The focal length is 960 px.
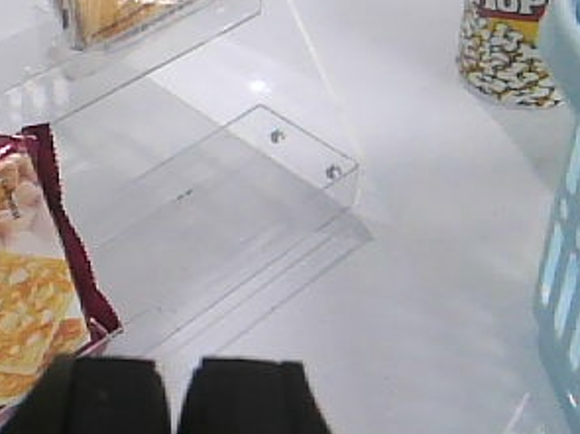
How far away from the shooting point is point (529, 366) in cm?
49.6

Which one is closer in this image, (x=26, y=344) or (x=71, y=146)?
(x=26, y=344)

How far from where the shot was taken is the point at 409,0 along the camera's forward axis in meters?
0.73

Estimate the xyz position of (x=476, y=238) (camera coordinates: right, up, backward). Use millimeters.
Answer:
(104, -12, -558)

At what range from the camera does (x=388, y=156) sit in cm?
60.5

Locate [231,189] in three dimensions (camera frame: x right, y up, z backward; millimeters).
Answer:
(-35, 16, -574)

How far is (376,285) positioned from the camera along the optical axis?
1.730 feet

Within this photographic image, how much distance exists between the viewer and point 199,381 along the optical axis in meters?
0.11

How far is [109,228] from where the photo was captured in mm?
543

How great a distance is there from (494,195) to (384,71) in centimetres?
13.3

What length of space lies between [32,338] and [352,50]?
35.3cm

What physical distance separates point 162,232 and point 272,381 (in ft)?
1.44

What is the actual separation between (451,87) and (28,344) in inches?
14.04

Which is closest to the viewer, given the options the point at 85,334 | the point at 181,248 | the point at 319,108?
the point at 85,334

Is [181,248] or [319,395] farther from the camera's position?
[181,248]

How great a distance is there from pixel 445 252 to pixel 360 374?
0.10 metres

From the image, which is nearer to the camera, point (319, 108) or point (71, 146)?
point (71, 146)

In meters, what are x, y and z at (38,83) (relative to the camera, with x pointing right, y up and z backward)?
(-0.115, 0.061, -0.432)

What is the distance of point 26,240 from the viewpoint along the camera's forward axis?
1.327ft

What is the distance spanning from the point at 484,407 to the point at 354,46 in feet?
1.00

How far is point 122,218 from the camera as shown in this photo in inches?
21.60

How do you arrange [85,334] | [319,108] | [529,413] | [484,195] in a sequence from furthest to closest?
[319,108] → [484,195] → [529,413] → [85,334]

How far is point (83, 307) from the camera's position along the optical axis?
444mm
